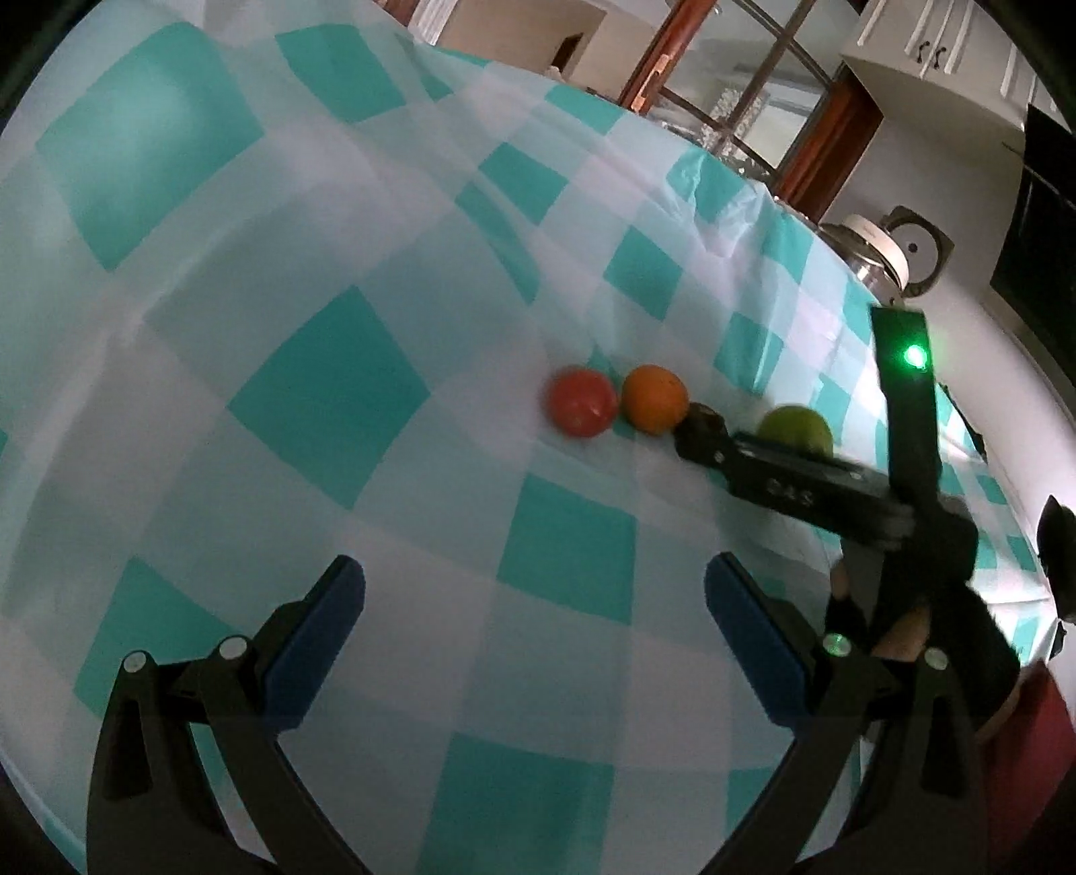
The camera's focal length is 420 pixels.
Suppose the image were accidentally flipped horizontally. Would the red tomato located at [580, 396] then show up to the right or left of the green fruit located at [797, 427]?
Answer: right
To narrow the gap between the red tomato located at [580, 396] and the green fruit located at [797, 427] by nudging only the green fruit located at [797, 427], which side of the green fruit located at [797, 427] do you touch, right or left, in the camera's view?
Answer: right
